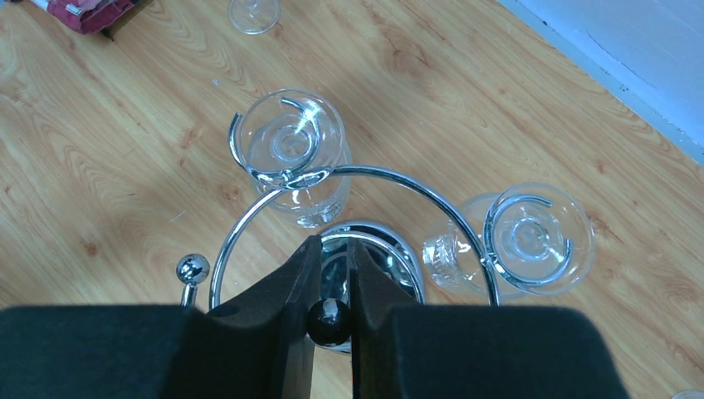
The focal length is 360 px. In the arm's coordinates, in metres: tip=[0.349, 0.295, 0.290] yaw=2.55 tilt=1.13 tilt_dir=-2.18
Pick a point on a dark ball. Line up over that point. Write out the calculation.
Dark ball: at (329, 313)
Going straight down, the gripper lands at: (338, 276)
Offset right in the picture ≈ -0.001 m
Offset up in the picture ≈ -0.026 m
Picture right, in the arm's axes = (cos(yaw), sin(yaw)) = (cos(2.55), sin(2.55)) = (-0.830, 0.558)
Picture up, in the arm's axes = (-sin(yaw), cos(yaw)) = (-0.558, -0.830)
Move = offset right · picture right + offset up · picture up = -0.001 · (-0.830, 0.558) + (-0.026) · (-0.558, -0.830) = (0.015, 0.021) m
Target = tip + move = (0.349, 0.295) + (0.015, 0.021) = (0.364, 0.316) m
Length of the move = √(0.015² + 0.021²) = 0.026 m
Lined up to begin with (within 0.02 m)? 0.026 ≥ 0.02, so no
